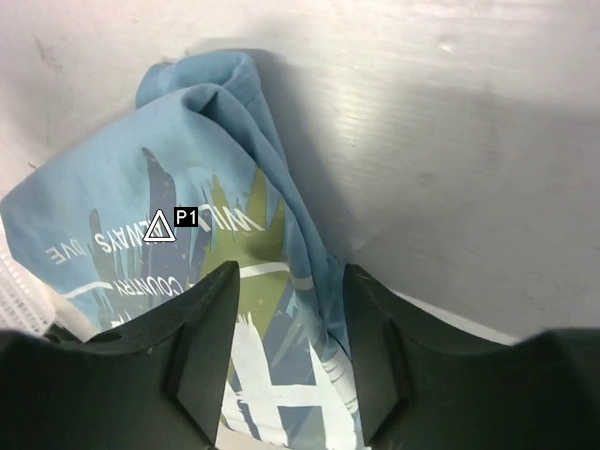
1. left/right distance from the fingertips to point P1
58 mm left
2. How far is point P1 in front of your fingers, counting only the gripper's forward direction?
22 mm
